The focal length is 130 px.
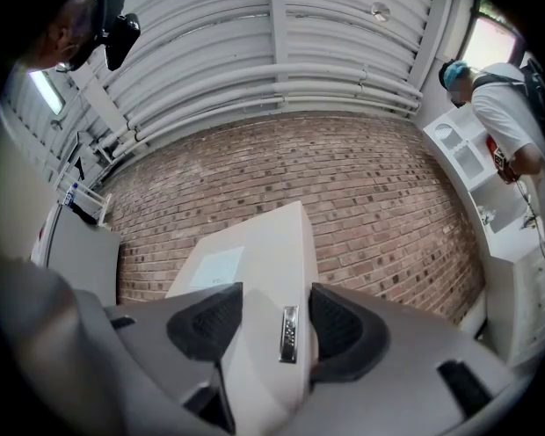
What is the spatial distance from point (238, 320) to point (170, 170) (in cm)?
131.8

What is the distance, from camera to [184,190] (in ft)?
2.796

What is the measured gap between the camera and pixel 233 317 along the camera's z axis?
8.1cm

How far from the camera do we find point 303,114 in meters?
1.133

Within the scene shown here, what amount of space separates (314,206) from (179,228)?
2.667 ft

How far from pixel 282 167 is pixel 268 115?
78.8 centimetres

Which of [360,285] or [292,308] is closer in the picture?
[292,308]

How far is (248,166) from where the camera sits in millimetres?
871

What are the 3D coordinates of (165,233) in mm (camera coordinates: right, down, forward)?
(-691, 97, 731)

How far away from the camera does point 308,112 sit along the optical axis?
1.158 m

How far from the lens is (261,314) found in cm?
8.8

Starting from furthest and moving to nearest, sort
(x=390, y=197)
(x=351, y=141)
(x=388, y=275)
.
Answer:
(x=351, y=141) → (x=390, y=197) → (x=388, y=275)

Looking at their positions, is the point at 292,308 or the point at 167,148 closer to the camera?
the point at 292,308

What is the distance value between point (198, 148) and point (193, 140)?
0.197 meters

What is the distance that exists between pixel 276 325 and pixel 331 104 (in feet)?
5.954

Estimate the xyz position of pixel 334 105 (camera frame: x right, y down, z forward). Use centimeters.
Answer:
(67.5, -126.0, 113.3)

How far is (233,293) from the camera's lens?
0.283 feet

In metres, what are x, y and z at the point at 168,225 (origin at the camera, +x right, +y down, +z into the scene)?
(-0.684, 0.047, 0.752)

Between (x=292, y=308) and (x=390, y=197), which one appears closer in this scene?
(x=292, y=308)

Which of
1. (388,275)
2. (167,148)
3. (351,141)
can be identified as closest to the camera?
(388,275)

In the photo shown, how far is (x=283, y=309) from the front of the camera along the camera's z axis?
8.3cm

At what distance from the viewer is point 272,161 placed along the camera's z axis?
87.1cm

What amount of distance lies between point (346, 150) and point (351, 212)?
1.766 ft
